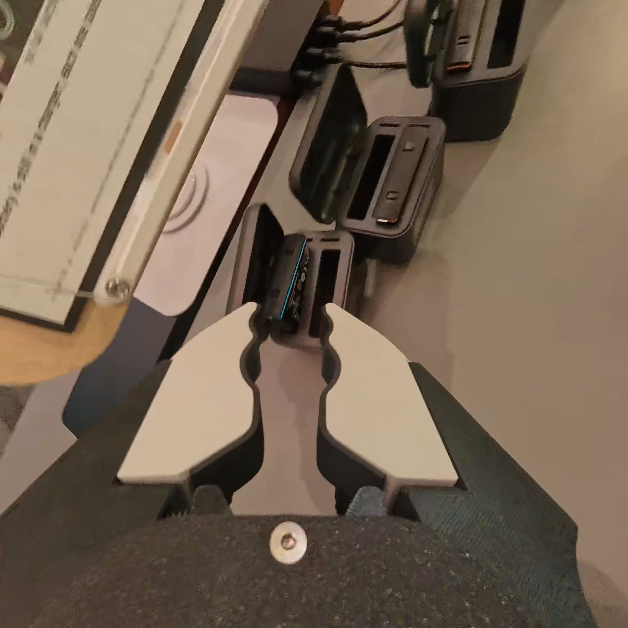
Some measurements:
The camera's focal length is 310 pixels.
Operator: If you measured straight from the point at [443, 363] to the blue-edged battery at [292, 280] with a ruler, what would you get (cm)?
Robot: 11.3 cm.
Operator: If you measured straight from the point at [262, 254] to the red-edged battery at [389, 205] with a ruler, what would you get (cm)?
Robot: 7.8 cm.
Operator: If you measured straight from the point at [461, 49] to the point at [446, 28] with a ruler, what would you get (cm)?
Robot: 2.1 cm.
Operator: If you measured straight from the point at [64, 113] to the point at [289, 163] with a ruler, what would you get (cm)?
Robot: 16.9 cm.
